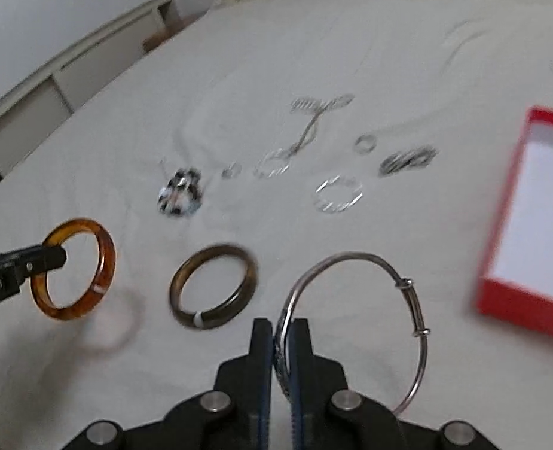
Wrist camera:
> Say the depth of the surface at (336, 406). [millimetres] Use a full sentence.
Relative to the camera, the surface at (336, 406) sits at a depth of 74 millimetres.
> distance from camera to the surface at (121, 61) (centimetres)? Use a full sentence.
The camera sees the surface at (121, 61) at a depth of 161.1 centimetres.
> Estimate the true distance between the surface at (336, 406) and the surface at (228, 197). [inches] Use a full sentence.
As the crow flies, the surface at (336, 406) to the surface at (228, 197) is 11.2 inches.
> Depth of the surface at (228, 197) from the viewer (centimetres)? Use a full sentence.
The surface at (228, 197) lies at roughly 34.5 centimetres from the camera.
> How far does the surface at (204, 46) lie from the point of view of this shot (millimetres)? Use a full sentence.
Seen from the camera, the surface at (204, 46) lies at a depth of 843 millimetres.
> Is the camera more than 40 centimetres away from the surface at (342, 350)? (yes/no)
No
